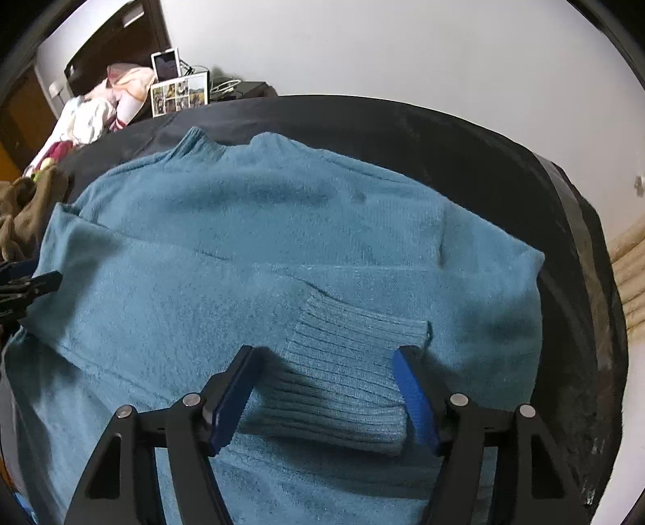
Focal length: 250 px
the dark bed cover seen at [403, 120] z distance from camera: 22.5 cm
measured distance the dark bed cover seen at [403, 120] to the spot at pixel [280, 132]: 12.9 cm
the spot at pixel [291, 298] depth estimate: 11.9 cm
